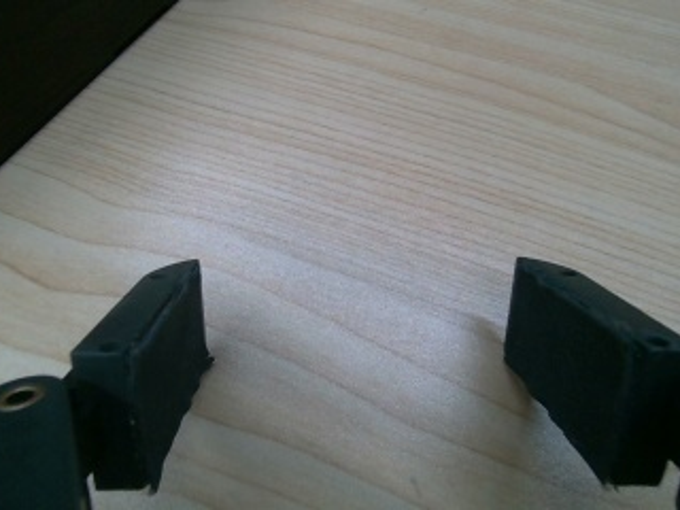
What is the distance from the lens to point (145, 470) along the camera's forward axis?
6.1cm

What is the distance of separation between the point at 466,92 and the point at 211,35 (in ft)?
0.30

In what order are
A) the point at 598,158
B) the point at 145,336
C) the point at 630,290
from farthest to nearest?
the point at 598,158
the point at 630,290
the point at 145,336

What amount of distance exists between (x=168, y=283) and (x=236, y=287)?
35 mm

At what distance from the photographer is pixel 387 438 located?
0.316ft

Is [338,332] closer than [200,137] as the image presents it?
Yes

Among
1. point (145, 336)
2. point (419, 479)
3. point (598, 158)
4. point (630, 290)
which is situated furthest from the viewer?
point (598, 158)

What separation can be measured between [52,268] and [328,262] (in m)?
0.07

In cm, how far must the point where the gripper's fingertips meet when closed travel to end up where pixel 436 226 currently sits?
2.9

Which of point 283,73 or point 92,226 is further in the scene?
point 283,73

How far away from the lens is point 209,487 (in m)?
0.09

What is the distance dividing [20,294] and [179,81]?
8.2 centimetres

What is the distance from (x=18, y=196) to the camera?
12.3 centimetres

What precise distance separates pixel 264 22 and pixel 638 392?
6.30 inches

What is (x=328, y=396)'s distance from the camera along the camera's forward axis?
0.328ft

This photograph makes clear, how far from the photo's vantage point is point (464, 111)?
0.15m

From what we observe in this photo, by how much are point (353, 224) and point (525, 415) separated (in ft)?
0.20

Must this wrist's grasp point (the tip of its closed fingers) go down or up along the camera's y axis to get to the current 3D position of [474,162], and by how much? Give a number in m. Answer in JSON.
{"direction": "up", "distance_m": 0.033}

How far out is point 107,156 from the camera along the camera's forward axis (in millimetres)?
131

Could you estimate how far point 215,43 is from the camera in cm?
15.9

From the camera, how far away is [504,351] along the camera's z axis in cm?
10.5

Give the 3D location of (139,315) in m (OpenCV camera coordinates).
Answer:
(-0.030, 0.009, 0.066)

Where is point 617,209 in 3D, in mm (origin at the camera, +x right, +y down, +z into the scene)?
(75, -12, 129)

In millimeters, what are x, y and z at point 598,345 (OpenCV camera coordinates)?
(37, 13, 68)

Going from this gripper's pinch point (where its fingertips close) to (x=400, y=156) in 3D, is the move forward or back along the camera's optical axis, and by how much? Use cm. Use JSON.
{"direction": "forward", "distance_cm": 2.2}

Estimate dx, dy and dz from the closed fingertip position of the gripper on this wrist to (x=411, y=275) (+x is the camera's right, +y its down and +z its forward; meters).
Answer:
(0.015, -0.001, 0.003)

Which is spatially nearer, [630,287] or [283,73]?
[630,287]
